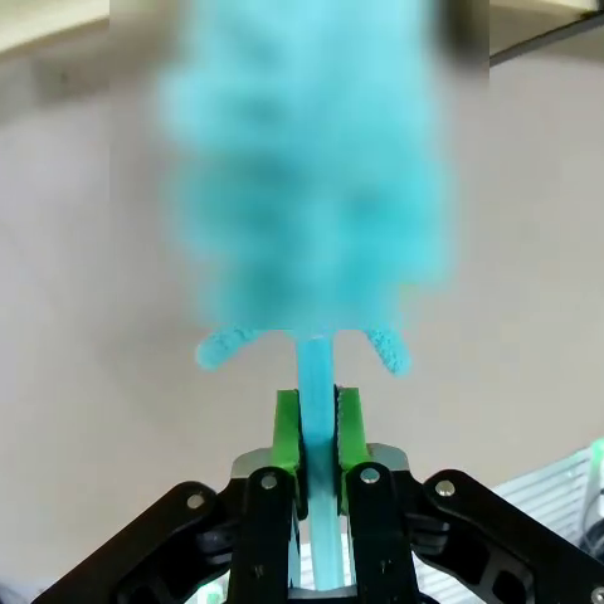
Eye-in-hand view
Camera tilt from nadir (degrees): 16
